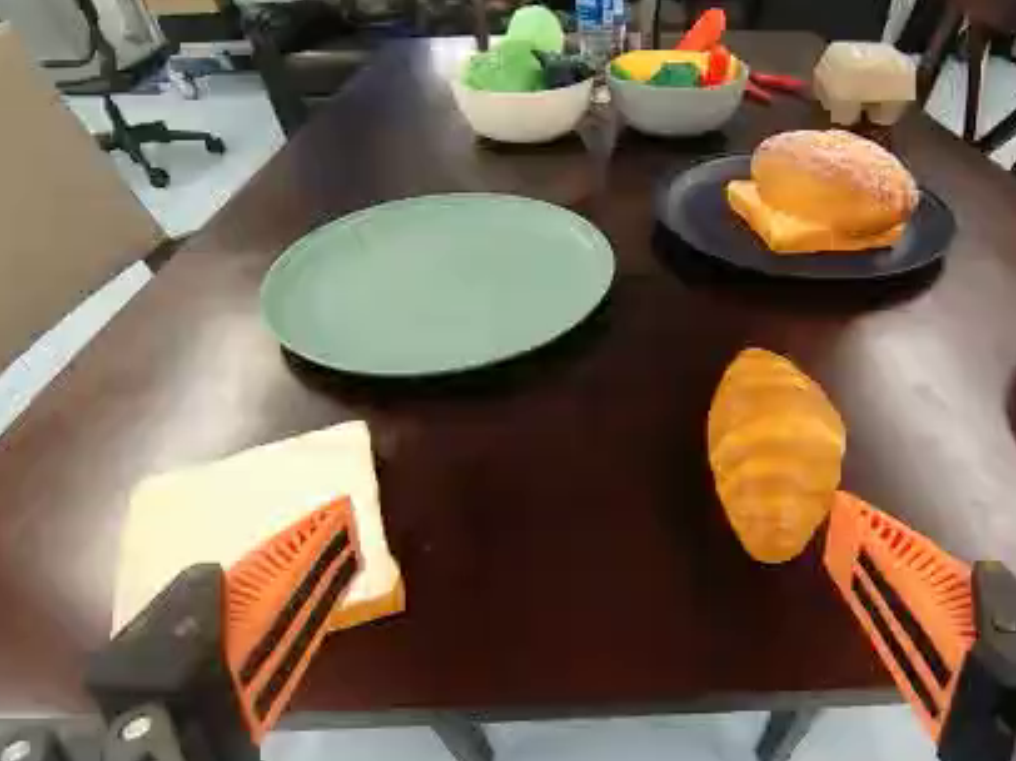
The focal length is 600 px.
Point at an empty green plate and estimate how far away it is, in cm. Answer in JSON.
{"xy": [439, 286], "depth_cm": 43.3}
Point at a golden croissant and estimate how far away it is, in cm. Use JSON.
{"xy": [777, 454], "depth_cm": 27.0}
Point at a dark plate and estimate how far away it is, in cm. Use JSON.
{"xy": [924, 249], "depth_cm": 46.8}
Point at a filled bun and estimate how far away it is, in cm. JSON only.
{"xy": [834, 186], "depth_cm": 44.5}
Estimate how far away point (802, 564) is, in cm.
27.0
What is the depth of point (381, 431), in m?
0.334
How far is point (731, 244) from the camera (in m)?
0.486
